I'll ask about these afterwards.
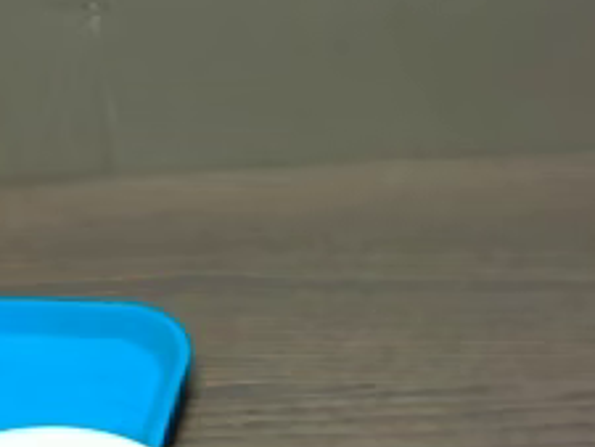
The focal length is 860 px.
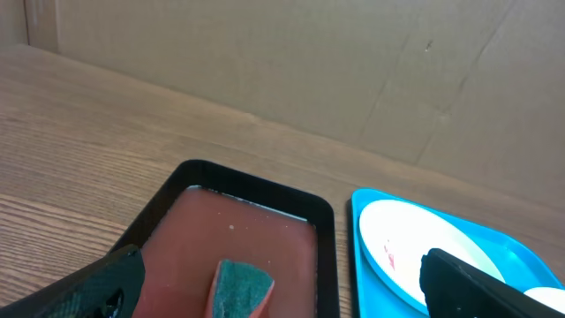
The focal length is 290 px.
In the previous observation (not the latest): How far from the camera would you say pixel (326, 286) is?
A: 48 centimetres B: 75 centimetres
A: 48 centimetres

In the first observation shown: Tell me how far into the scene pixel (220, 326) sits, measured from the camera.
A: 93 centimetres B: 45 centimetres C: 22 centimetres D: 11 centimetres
B: 45 centimetres

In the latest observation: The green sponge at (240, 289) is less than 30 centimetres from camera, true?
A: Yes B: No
A: Yes

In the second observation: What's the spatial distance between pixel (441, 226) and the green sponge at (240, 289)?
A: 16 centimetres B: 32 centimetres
B: 32 centimetres

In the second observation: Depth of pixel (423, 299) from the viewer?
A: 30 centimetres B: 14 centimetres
A: 30 centimetres

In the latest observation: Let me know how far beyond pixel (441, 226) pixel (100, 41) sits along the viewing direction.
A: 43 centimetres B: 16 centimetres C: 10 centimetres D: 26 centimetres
B: 16 centimetres

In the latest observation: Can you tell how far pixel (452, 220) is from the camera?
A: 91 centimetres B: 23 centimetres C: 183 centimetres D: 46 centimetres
D: 46 centimetres

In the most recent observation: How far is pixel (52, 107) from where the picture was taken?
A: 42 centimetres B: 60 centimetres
A: 42 centimetres

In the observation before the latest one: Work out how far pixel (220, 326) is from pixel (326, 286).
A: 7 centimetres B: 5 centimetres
A: 7 centimetres

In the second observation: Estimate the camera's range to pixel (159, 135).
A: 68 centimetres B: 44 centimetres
B: 44 centimetres

